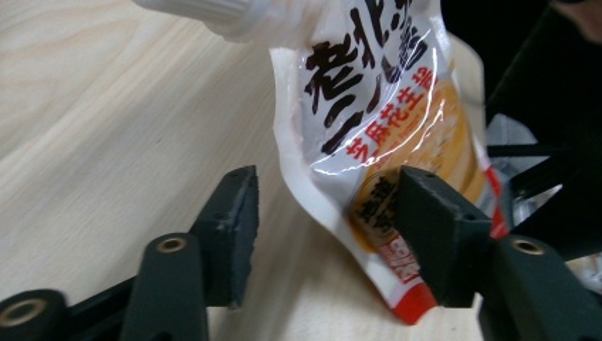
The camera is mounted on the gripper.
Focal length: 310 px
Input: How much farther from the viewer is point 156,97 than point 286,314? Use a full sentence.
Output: Behind point 286,314, at a greater camera distance, sits point 156,97, by 1.1 inches.
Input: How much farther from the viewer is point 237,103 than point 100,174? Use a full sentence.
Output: Behind point 100,174, at a greater camera distance, sits point 237,103, by 1.7 inches.
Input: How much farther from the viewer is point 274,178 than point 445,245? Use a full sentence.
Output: Behind point 445,245, at a greater camera distance, sits point 274,178, by 3.0 inches.
